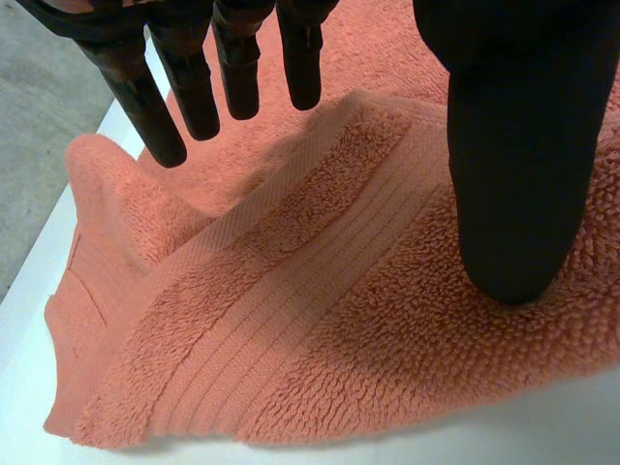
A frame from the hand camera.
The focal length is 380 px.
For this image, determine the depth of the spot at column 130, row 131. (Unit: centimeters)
45.7 centimeters
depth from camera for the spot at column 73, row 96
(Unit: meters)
0.538 meters
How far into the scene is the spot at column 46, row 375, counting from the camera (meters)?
0.288 meters
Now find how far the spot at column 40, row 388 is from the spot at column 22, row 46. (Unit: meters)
0.457 meters
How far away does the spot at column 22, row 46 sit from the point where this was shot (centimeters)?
49.6 centimeters
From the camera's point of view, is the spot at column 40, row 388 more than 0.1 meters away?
yep
